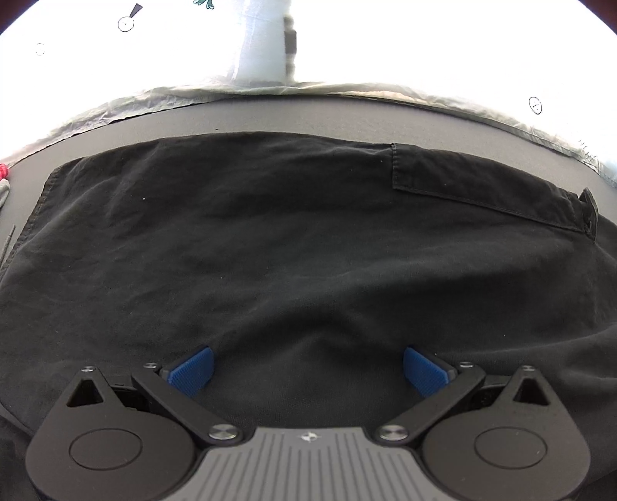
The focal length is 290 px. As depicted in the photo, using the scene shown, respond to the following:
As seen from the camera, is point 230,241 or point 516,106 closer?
point 230,241

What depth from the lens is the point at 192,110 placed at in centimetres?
30.8

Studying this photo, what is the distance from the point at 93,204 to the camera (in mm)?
206

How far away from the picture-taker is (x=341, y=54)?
10.64 inches

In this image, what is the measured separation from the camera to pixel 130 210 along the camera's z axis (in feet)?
0.66

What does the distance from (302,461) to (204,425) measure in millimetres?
28

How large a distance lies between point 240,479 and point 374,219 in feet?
0.57

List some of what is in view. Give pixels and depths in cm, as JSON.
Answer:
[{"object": "grey table", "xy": [309, 115], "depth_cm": 28.7}, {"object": "black garment", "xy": [301, 246], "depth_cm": 18.3}]

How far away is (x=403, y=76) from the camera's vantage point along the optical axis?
287 millimetres

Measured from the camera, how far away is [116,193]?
0.21 metres

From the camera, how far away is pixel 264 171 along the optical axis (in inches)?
7.82

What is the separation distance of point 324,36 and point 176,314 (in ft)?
1.11

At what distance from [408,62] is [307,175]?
249 millimetres

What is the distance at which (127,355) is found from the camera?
152mm

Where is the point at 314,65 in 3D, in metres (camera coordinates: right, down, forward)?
(0.008, -0.270, 0.287)

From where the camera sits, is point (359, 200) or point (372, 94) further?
point (372, 94)

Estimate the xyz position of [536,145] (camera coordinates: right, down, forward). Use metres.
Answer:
(0.350, -0.206, 0.298)

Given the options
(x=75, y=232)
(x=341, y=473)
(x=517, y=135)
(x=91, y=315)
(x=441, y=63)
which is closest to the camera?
(x=341, y=473)
